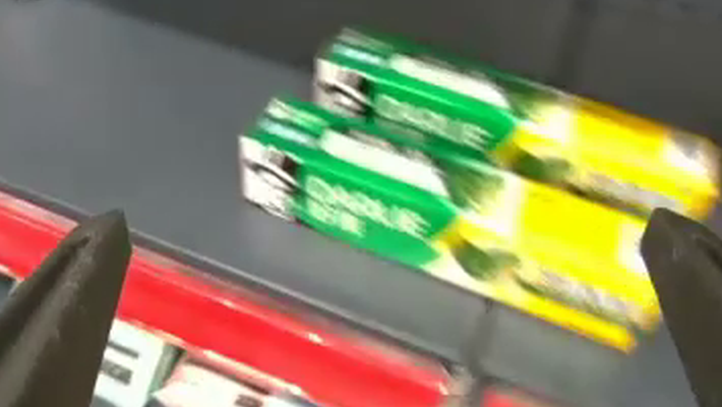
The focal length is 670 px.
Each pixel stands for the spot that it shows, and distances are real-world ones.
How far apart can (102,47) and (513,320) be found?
262mm

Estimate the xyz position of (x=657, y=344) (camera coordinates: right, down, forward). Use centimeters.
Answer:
(12.6, 6.1, 29.3)

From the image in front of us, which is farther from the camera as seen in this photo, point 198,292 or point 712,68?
point 712,68

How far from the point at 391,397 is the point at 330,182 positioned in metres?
0.096

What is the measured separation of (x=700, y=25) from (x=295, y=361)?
1.098ft

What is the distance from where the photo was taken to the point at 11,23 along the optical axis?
1.255ft

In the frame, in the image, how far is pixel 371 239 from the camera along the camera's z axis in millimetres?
299

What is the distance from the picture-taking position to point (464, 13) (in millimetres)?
428

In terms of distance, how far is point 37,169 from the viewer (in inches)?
12.58

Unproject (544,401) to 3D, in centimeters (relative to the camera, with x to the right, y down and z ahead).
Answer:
(7.3, 8.0, 27.3)

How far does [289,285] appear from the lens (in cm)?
29.3

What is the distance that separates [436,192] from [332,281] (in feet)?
0.202

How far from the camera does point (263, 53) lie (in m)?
0.384

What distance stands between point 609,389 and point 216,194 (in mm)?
193

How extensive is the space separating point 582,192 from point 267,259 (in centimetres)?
14.4

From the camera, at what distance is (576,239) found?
0.889ft

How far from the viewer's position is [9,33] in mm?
376

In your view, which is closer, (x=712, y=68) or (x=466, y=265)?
(x=466, y=265)

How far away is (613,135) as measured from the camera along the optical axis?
1.012 feet

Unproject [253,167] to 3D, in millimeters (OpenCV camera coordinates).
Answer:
(-48, -15, 296)

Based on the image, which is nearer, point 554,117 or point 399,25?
point 554,117
